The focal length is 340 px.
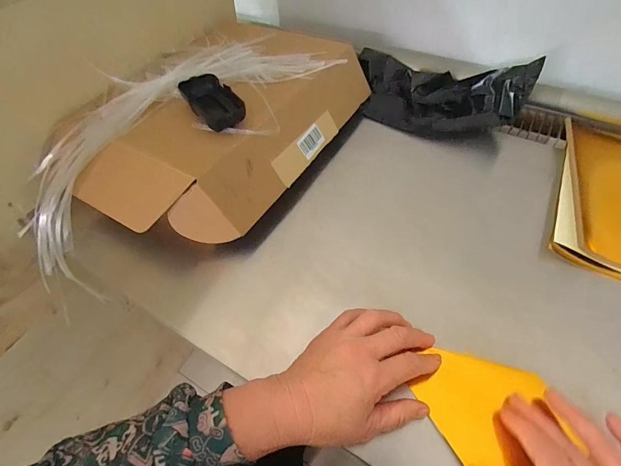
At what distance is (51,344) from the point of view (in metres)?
0.589

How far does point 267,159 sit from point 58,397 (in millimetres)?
656

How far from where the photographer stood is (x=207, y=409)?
26.8cm

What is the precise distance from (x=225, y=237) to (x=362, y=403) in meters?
0.232

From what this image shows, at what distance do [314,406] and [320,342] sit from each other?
2.34 inches

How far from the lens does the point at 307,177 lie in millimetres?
475

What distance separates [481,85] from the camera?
52.5cm

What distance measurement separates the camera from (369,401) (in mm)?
269

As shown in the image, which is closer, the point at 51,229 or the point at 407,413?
the point at 407,413

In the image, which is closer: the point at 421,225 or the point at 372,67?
the point at 421,225

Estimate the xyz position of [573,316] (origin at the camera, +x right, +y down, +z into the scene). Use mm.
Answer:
(268, 85, 343)

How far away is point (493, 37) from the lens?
0.532 meters

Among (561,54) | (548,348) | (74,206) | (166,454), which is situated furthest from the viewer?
(561,54)

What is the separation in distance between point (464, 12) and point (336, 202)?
386 mm

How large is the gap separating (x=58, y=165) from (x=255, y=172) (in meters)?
0.240

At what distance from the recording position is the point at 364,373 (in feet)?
0.904

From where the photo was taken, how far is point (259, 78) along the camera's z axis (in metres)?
0.466

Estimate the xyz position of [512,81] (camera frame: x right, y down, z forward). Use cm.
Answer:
(29.5, -22.1, 49.2)

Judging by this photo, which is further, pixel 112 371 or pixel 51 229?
pixel 112 371

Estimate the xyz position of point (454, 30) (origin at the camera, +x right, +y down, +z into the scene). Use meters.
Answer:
(0.239, -0.336, 0.558)

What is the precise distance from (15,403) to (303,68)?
0.730 meters

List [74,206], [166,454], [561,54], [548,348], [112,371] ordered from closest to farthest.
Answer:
[166,454] → [548,348] → [74,206] → [561,54] → [112,371]

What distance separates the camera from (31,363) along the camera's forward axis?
56.9 centimetres
